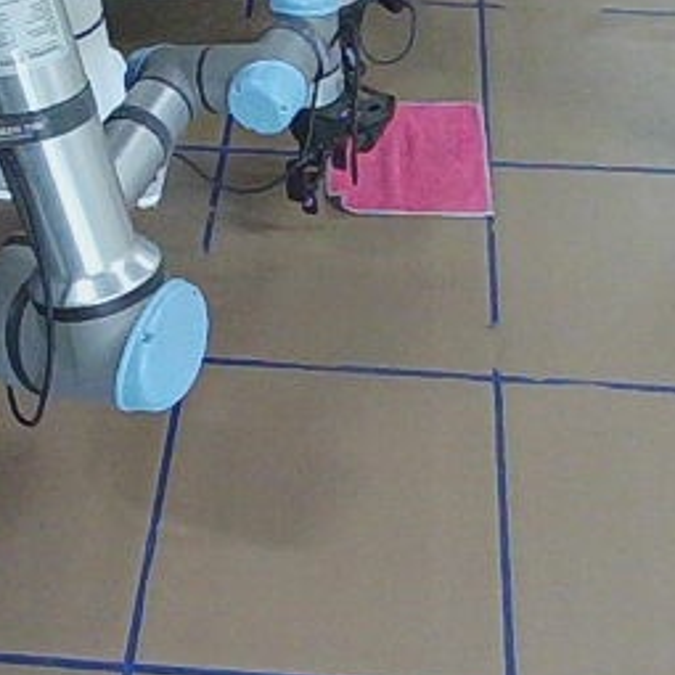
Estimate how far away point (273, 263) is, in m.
1.348
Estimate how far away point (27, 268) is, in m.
0.899
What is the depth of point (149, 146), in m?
1.044
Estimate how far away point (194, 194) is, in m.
1.420
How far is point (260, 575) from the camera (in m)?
1.081
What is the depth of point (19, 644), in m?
1.032
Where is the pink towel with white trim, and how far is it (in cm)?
(432, 157), 146.4 cm
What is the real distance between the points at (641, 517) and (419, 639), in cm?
30.0
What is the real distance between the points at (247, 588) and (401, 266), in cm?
51.5
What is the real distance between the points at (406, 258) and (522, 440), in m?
0.322
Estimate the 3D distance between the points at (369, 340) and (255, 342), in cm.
14.7
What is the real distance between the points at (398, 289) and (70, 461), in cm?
48.5
